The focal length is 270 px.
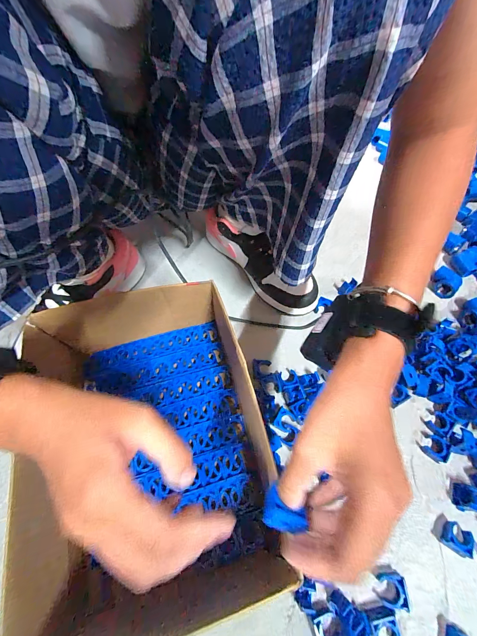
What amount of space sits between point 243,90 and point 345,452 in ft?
0.75

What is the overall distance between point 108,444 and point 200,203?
33.9 centimetres

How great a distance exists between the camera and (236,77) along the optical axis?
0.16 metres

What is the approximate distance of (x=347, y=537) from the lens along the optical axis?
159 millimetres

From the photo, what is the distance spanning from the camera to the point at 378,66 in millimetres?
137

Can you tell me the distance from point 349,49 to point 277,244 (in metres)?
0.20

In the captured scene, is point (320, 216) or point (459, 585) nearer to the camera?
point (320, 216)

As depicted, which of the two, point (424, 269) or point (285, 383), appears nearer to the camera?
point (424, 269)

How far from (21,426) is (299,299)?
360 millimetres

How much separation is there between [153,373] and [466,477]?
427 millimetres

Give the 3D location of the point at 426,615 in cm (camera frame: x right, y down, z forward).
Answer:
(19.7, 31.3, 28.9)

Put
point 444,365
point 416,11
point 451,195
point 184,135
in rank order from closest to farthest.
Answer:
point 416,11
point 451,195
point 184,135
point 444,365

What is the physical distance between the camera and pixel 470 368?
390mm

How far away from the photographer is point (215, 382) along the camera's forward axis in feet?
1.26

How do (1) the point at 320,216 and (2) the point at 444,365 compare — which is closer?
(1) the point at 320,216

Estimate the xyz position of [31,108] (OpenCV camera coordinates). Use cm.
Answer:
(-10.2, -10.3, 13.6)

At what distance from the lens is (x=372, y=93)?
148 millimetres

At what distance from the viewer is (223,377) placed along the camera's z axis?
38.8 centimetres

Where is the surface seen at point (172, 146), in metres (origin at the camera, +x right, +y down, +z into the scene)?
(-0.068, -0.177, 0.284)

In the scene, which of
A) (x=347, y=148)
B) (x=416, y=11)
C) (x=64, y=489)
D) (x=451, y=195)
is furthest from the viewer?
(x=451, y=195)

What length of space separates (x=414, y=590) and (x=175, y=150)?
1.761 feet

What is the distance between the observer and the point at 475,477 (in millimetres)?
342

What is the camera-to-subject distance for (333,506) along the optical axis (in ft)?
0.65
